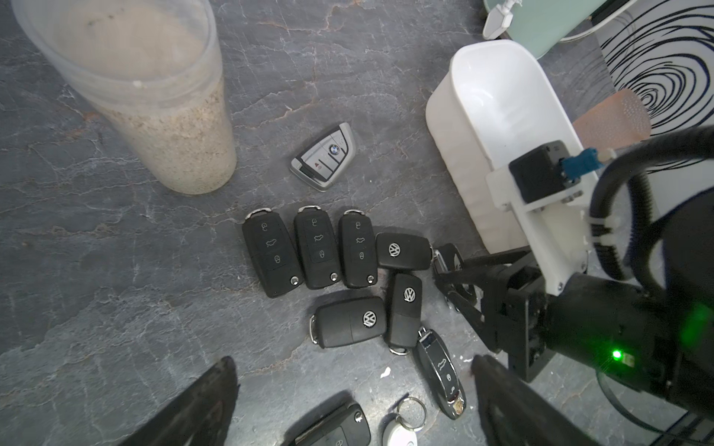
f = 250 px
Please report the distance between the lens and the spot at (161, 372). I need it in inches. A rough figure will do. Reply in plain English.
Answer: The camera is 7 inches from the spot at (161, 372).
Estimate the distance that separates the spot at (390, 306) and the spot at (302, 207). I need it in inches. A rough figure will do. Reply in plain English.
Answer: I'd say 5 inches.
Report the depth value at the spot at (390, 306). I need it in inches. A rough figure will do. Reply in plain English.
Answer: Approximately 9 inches.
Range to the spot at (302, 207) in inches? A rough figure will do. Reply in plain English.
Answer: Roughly 9 inches from the viewpoint.
